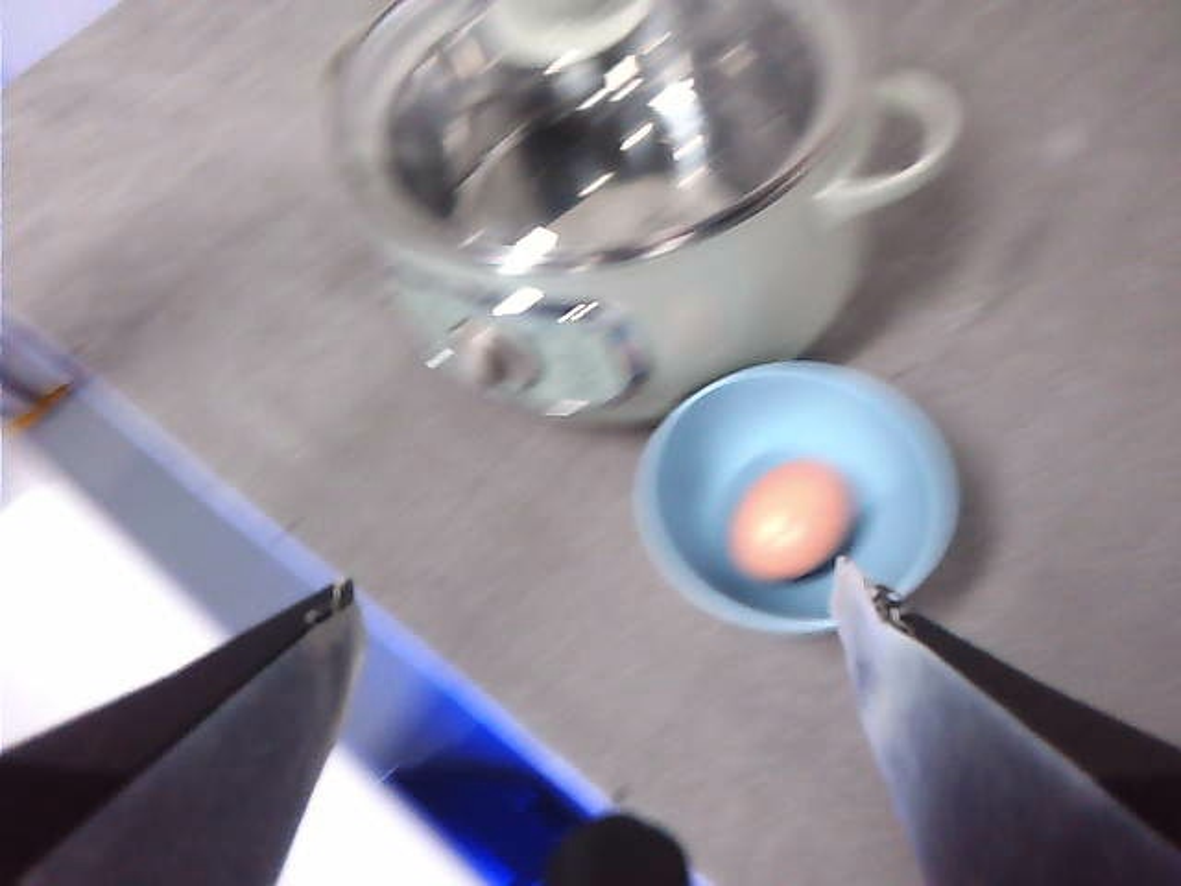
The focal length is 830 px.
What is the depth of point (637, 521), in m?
0.403
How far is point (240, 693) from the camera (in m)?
0.093
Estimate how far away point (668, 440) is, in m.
0.361
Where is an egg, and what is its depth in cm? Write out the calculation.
Pixel: (792, 519)
Opposite edges: (741, 571), (839, 473)
Size in pixels = √((839 - 741)² + (571 - 473)²) = 139 px
Physical size ≈ 6.0 cm
Depth = focal length × physical size / size in pixels = 830 × 6.0 / 139 = 35.8 cm
